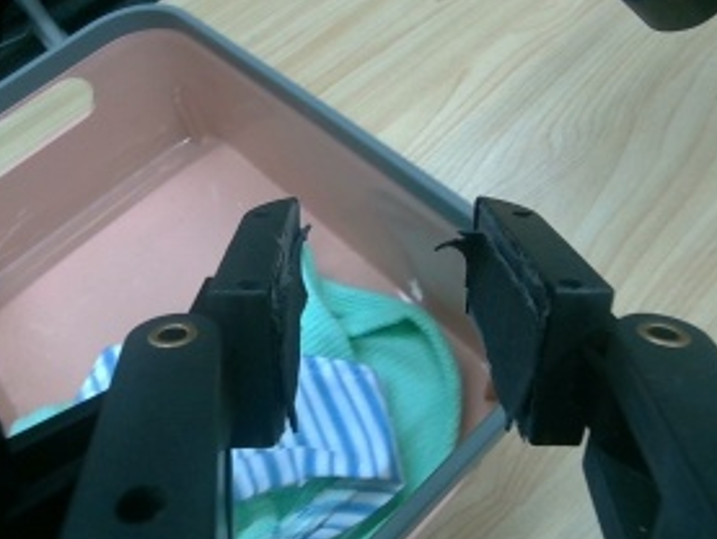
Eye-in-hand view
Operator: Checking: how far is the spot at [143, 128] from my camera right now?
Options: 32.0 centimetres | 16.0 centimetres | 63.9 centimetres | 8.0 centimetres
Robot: 32.0 centimetres
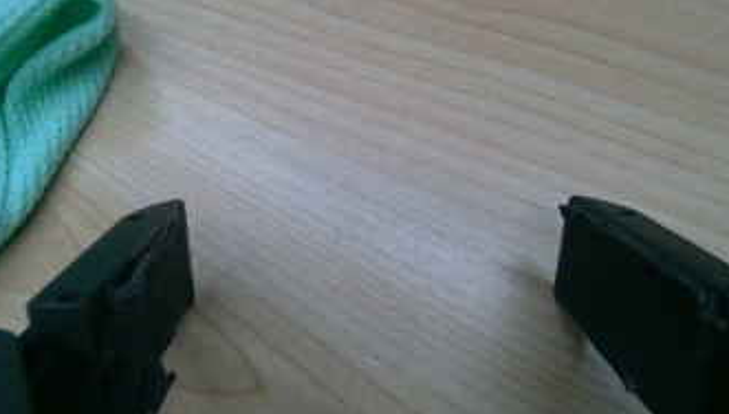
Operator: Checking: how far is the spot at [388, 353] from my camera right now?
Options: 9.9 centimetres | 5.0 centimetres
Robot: 9.9 centimetres
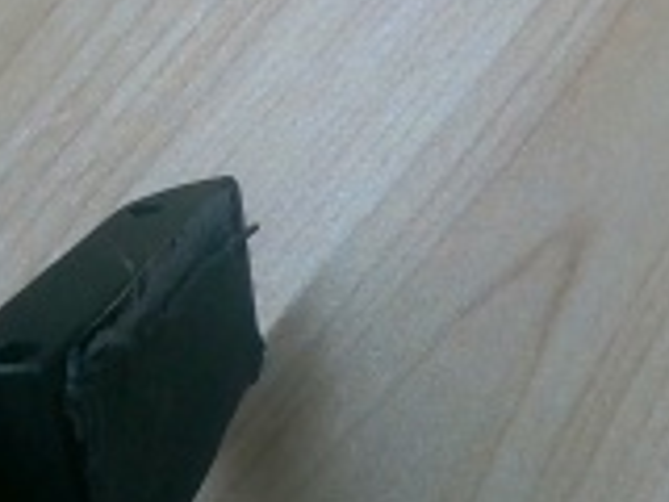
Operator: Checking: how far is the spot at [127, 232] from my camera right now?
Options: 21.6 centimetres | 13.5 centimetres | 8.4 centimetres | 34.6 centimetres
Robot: 8.4 centimetres
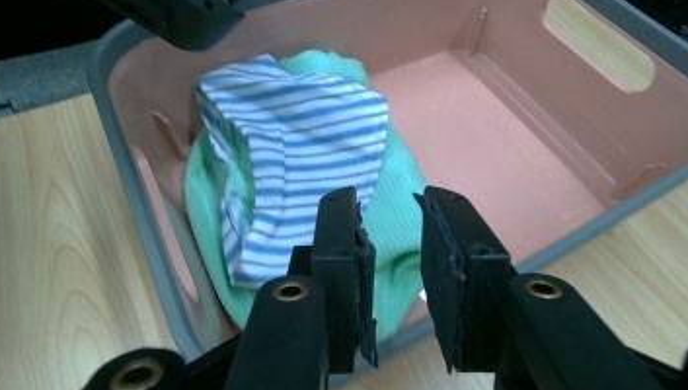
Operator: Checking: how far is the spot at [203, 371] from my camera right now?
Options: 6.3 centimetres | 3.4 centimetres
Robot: 6.3 centimetres
